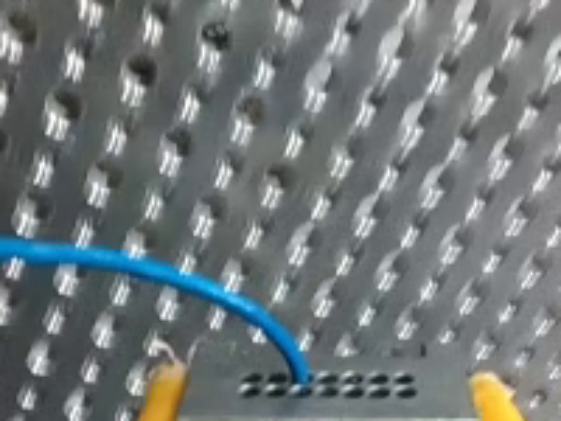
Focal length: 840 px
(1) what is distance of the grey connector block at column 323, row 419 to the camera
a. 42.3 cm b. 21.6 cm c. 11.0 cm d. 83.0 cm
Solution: c
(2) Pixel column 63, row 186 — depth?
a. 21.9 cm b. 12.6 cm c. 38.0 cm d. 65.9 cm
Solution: a
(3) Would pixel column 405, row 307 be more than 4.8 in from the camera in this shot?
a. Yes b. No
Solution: a
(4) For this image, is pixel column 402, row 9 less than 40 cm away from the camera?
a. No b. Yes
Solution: b
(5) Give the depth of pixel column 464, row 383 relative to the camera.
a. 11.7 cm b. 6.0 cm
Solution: a
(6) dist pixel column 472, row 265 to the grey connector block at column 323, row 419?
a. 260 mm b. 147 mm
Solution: b
